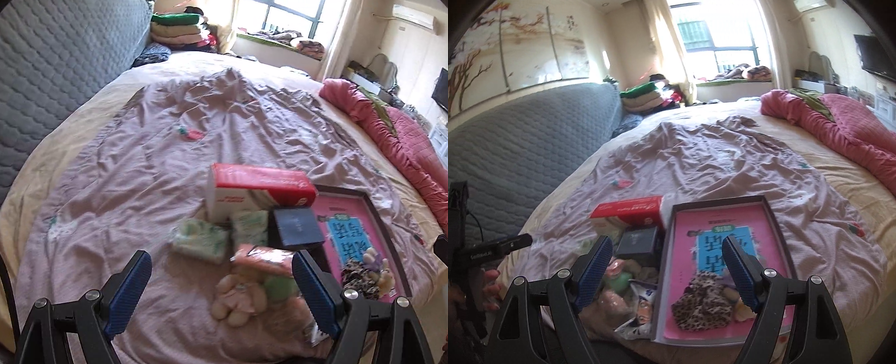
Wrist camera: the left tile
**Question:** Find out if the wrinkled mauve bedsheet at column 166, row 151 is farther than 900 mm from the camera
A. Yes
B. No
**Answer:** B

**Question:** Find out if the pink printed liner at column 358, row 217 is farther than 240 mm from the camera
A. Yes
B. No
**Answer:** A

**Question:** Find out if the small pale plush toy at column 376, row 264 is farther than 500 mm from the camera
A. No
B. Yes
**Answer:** A

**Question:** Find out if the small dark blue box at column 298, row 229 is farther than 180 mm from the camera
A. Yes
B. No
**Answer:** A

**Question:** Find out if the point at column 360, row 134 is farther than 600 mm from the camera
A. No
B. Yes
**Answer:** B

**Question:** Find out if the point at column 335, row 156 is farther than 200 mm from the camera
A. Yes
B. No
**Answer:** A

